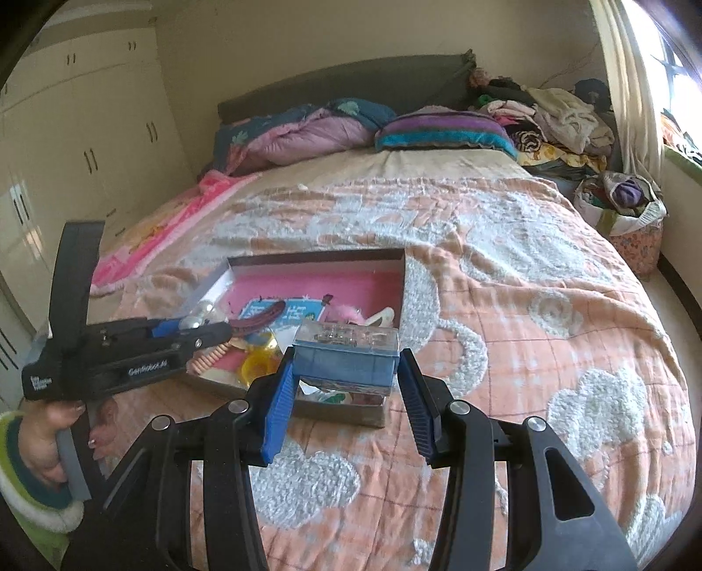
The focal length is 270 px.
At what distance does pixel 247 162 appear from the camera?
1.249 m

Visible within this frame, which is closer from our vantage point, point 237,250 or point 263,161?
point 237,250

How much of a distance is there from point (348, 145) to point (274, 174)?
1.303 ft

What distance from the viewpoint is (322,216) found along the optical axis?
0.584 m

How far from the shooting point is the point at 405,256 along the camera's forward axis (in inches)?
13.10

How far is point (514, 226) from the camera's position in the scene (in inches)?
16.53

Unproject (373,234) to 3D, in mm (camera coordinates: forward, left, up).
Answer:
(452, -42, 91)

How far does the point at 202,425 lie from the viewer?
66 mm

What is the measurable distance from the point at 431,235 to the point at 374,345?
37.4 cm

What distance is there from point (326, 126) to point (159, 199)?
6.534 feet

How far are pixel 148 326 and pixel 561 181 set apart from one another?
1.750 m

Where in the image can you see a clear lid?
(345,336)

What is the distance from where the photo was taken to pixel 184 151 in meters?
2.261

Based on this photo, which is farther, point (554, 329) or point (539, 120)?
point (539, 120)

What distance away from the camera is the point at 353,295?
0.349m

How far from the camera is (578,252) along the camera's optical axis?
1.045ft

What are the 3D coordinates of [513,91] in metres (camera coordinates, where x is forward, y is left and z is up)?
(1.116, -1.040, 1.245)

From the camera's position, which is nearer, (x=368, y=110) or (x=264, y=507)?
(x=264, y=507)
